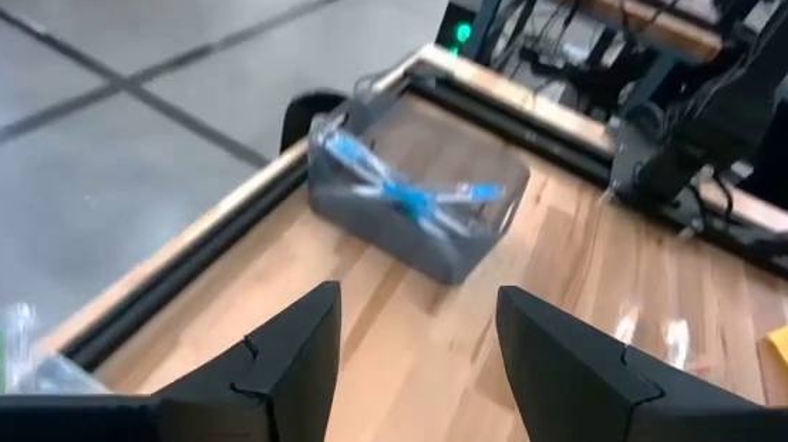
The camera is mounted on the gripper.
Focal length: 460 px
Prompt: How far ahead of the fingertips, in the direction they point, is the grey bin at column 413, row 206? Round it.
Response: 34 cm

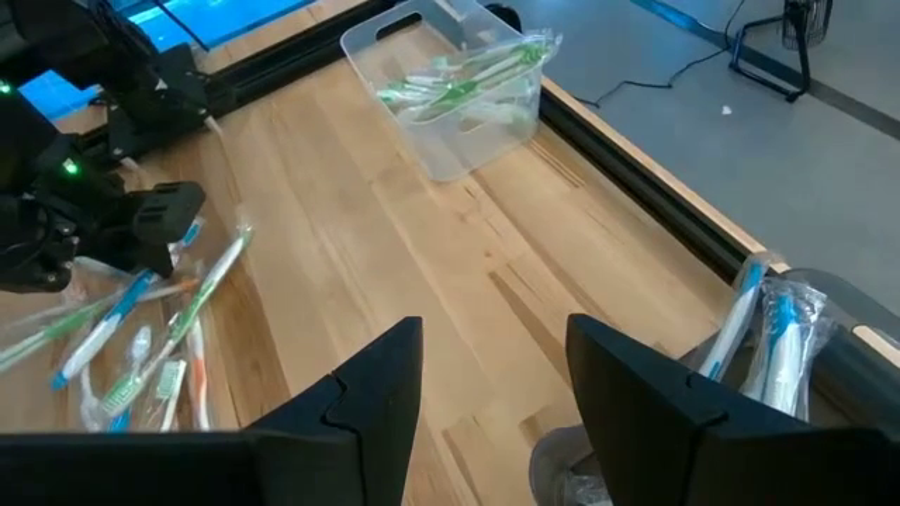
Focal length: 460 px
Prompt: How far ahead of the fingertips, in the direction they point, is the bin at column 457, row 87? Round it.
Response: 37 cm

